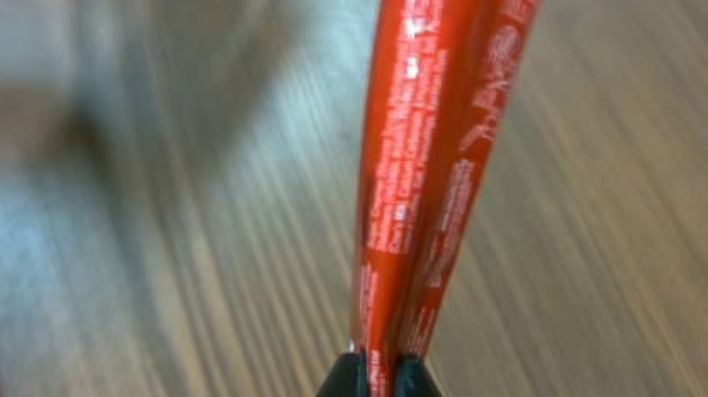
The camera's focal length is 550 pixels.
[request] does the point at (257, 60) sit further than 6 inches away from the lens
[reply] Yes.
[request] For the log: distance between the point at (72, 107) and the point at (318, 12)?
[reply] 6.5 inches.
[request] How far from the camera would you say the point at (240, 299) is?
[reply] 12.4 inches.
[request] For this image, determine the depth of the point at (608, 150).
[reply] 13.9 inches.
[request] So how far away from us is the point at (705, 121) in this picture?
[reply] 14.3 inches.
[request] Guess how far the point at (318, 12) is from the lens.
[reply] 14.6 inches.
